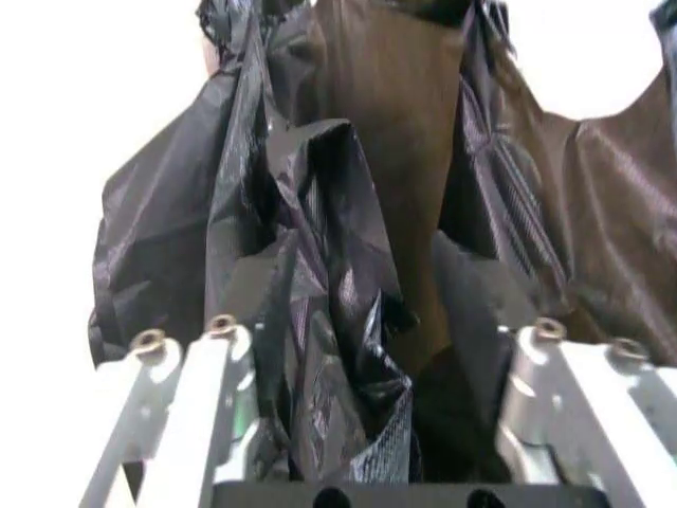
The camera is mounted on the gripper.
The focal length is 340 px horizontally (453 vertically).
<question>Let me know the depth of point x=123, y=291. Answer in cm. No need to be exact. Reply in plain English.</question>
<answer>The distance between the lens and point x=123, y=291 is 22 centimeters.</answer>
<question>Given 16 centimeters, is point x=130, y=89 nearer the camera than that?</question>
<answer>No.</answer>
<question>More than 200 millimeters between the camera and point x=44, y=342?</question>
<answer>Yes.</answer>
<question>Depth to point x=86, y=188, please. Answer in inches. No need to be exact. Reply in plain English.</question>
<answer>The range from the camera to point x=86, y=188 is 9 inches.</answer>
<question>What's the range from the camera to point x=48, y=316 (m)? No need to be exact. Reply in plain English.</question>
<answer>Measured from the camera, point x=48, y=316 is 0.24 meters away.</answer>
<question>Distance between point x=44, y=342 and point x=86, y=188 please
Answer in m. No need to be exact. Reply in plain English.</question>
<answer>Measured point to point, point x=44, y=342 and point x=86, y=188 are 0.09 meters apart.</answer>
